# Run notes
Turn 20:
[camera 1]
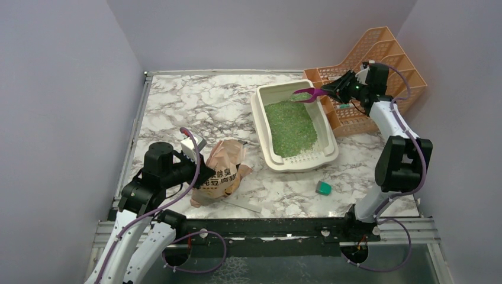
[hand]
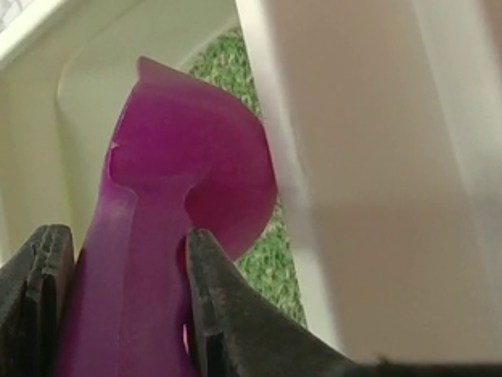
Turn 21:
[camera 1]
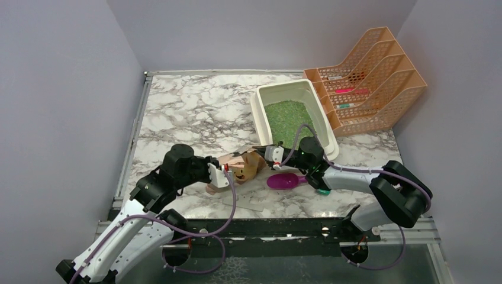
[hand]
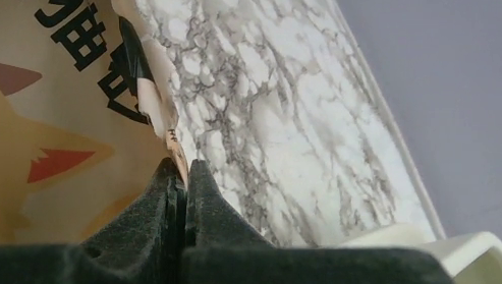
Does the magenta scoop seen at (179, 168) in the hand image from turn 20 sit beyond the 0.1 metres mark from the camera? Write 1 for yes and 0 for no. 1
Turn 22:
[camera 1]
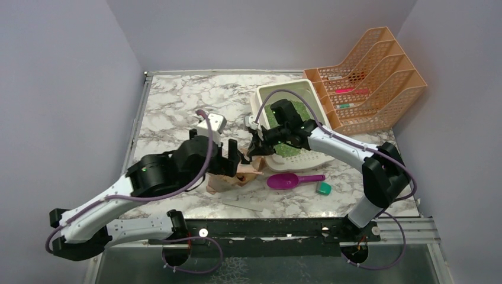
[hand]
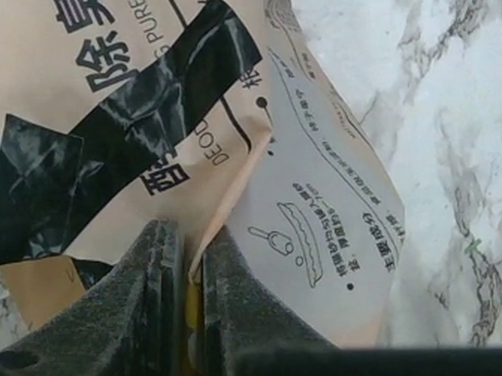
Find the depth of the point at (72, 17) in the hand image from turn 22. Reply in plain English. Roughly 0.134 metres from the viewpoint.
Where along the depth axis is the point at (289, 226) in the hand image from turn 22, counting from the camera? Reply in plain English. It's 0.166 metres away.
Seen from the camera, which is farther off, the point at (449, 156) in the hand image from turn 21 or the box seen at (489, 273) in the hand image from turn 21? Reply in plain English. Farther: the point at (449, 156) in the hand image from turn 21
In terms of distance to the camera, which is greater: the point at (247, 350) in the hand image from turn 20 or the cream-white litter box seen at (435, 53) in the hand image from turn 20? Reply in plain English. The cream-white litter box seen at (435, 53) in the hand image from turn 20, I'd say.
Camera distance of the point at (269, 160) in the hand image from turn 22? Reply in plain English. Its depth is about 0.167 metres.
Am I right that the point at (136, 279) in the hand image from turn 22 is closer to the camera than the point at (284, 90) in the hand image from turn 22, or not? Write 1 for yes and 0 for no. 1
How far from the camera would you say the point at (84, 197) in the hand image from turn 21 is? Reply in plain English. 0.163 metres or so.
